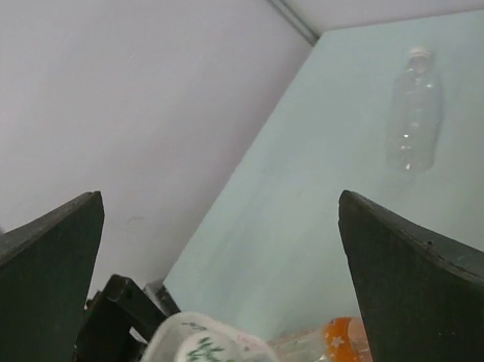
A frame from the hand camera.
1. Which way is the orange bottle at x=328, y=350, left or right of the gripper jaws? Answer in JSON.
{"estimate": "right"}
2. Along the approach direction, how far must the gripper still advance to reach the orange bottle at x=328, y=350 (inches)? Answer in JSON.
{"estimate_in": 1.3}
